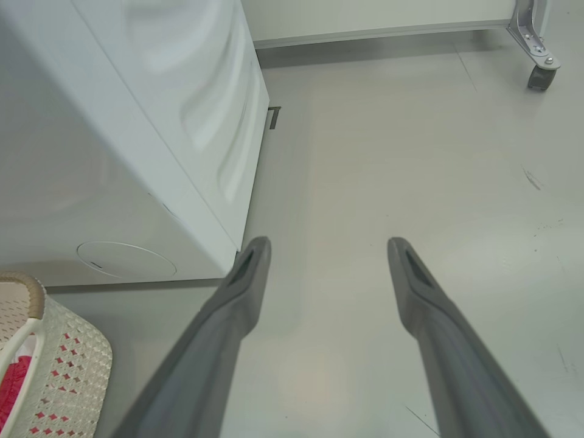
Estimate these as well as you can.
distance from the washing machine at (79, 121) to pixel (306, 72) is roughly 25.0 inches
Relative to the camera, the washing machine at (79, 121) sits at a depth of 7.9 inches.
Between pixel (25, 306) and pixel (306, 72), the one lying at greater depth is pixel (306, 72).
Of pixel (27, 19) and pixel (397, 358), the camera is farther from pixel (397, 358).
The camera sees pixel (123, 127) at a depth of 9.1 inches.
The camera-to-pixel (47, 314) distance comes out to 11.5 inches.
